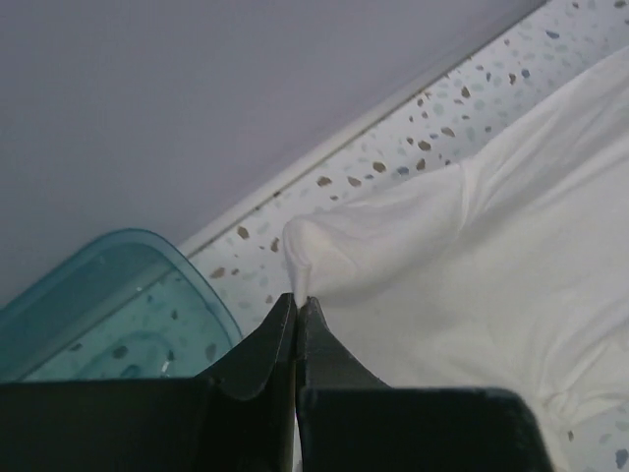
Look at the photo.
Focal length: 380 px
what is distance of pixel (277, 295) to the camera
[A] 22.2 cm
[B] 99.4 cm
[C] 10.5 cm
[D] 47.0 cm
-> [D] 47.0 cm
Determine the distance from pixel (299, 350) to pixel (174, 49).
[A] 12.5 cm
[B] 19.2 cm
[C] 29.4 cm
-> [C] 29.4 cm
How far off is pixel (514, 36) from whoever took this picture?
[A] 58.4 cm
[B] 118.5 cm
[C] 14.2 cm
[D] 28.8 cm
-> [A] 58.4 cm
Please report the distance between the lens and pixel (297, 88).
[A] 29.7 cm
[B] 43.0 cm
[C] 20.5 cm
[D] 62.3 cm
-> [B] 43.0 cm
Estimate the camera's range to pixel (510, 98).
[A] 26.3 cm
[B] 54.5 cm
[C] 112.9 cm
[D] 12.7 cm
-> [B] 54.5 cm
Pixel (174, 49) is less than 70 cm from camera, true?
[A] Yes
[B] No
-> [A] Yes
